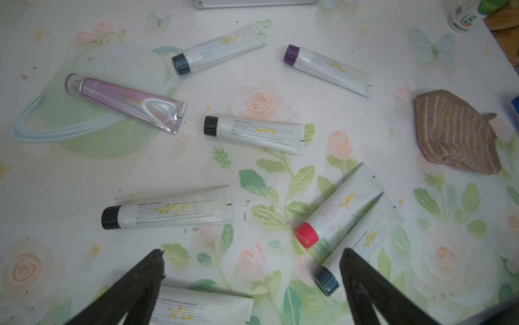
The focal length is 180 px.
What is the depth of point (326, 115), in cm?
31.1
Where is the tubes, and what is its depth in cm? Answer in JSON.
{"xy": [253, 135], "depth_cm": 27.8}
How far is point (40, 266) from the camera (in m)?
0.236
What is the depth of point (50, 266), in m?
0.236
